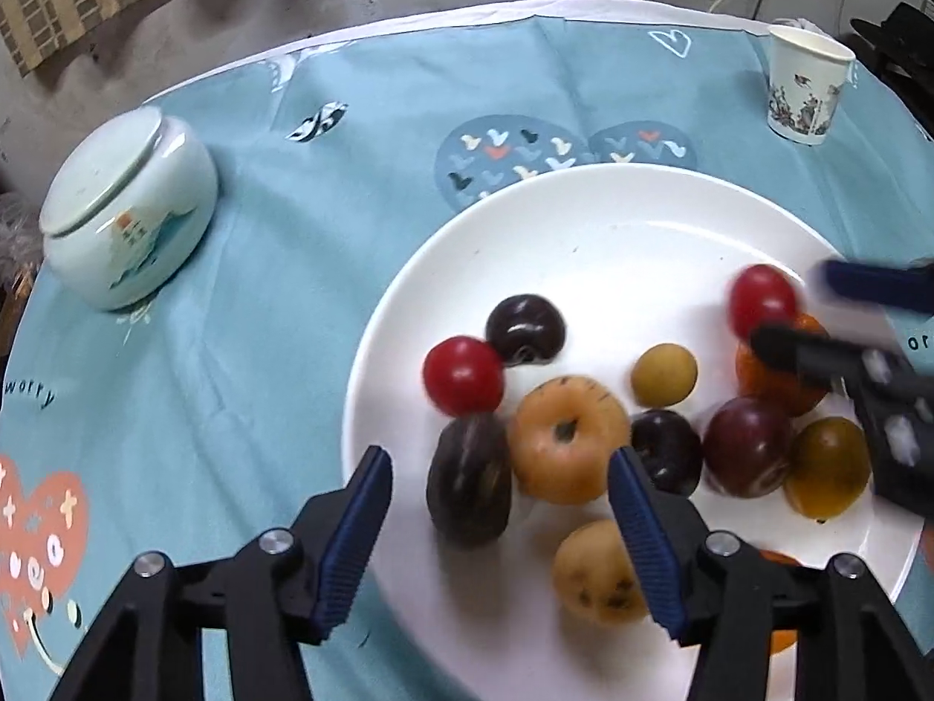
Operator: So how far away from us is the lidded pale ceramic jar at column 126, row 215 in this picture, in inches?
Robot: 7.1 in, roughly.
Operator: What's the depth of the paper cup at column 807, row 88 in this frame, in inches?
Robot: The camera is 9.3 in from the paper cup at column 807, row 88.
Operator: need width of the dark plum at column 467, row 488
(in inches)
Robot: 1.1 in wide.
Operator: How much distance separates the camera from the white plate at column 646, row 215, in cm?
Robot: Its depth is about 21.9 cm.
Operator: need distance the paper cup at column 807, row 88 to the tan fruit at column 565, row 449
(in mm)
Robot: Looks like 308 mm.
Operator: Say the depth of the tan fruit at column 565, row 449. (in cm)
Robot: Approximately 14.4 cm.
